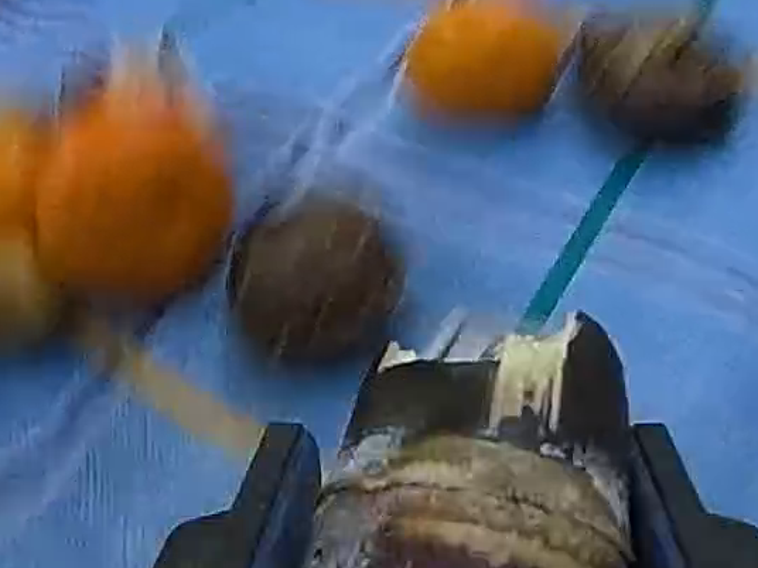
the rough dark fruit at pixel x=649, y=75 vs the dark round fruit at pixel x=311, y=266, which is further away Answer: The rough dark fruit.
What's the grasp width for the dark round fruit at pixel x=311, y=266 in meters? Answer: Roughly 0.038 meters.
